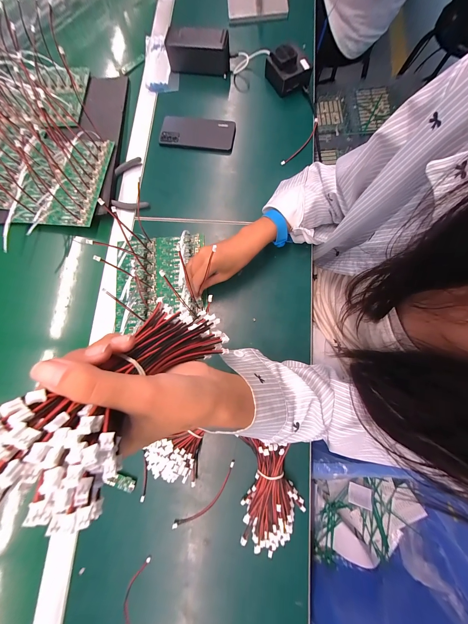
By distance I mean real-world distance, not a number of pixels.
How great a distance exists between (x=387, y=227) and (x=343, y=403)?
0.731ft

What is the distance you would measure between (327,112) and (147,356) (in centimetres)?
112.2

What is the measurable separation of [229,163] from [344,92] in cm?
77.2

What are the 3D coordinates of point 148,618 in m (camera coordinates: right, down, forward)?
(-0.120, 0.430, 0.311)

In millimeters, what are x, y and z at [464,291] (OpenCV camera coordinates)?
(185, -16, 177)

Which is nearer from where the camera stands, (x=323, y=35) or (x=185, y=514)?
(x=185, y=514)

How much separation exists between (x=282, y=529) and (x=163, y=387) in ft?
0.991

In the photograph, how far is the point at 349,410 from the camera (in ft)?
0.860

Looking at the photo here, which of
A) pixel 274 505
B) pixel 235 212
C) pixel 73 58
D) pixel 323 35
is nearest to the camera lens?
pixel 274 505

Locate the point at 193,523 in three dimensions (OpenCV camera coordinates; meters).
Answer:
(-0.061, 0.318, 0.333)

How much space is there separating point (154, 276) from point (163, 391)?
12.45 inches

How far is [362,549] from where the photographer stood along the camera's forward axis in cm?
61.4

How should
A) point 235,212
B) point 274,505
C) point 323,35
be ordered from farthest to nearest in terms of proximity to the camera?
point 323,35 > point 235,212 > point 274,505

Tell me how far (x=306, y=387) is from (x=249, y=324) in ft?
0.550

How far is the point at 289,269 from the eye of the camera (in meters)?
0.409

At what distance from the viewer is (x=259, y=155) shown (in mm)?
465

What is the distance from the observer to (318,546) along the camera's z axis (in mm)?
646

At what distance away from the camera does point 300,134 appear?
46.2cm

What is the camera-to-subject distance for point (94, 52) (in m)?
0.637

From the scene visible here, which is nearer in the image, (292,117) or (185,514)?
(185,514)

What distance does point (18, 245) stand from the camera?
742 mm

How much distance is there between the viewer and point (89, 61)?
64.4 cm

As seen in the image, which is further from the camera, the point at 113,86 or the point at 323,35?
the point at 323,35
